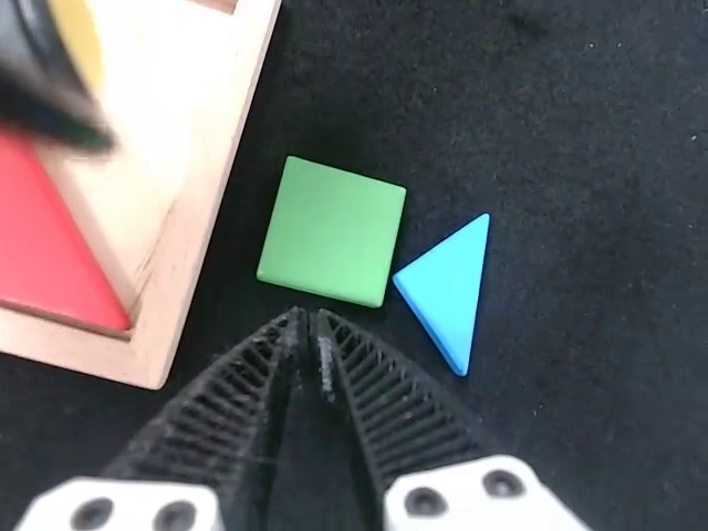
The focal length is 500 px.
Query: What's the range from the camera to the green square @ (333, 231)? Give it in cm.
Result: 14.5 centimeters
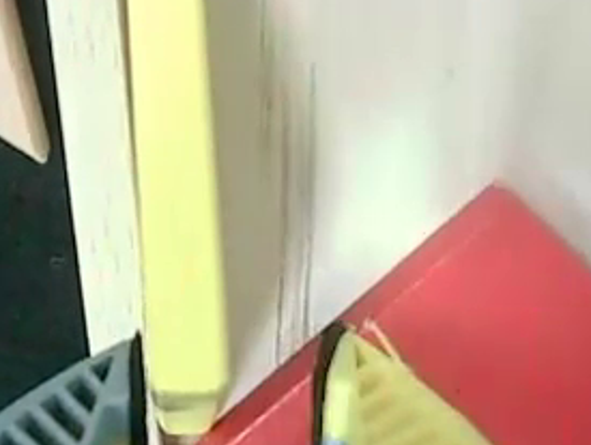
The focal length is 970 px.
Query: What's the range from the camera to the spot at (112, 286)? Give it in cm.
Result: 14.3 centimeters
